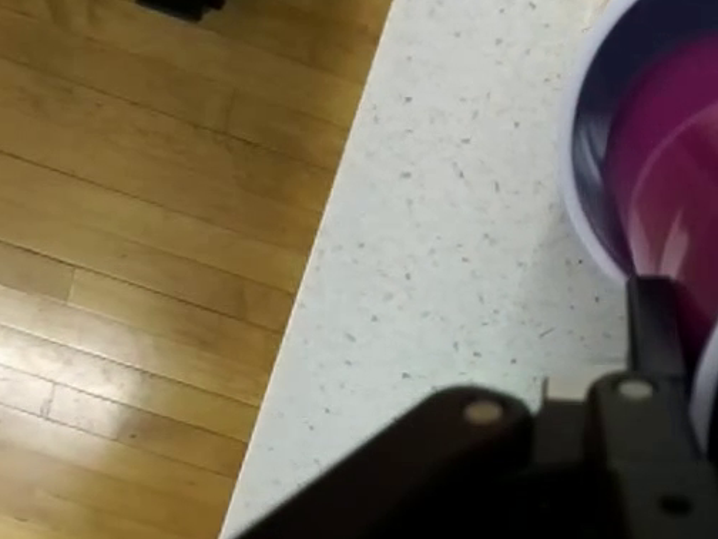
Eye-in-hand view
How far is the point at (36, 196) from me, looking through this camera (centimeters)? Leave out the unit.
127.3
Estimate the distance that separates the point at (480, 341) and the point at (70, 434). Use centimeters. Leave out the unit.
111.1
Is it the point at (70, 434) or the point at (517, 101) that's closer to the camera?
point at (517, 101)
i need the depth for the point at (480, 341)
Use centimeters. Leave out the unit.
37.5
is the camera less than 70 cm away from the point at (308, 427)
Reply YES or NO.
YES
